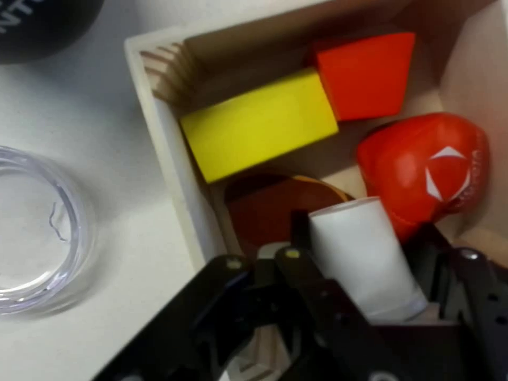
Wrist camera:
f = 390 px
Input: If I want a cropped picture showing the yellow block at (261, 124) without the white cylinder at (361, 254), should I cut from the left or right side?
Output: right
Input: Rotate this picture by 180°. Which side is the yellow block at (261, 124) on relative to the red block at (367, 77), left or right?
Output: right
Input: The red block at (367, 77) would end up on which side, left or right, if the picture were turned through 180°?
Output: left
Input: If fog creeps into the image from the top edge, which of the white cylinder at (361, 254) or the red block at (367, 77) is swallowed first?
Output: the red block
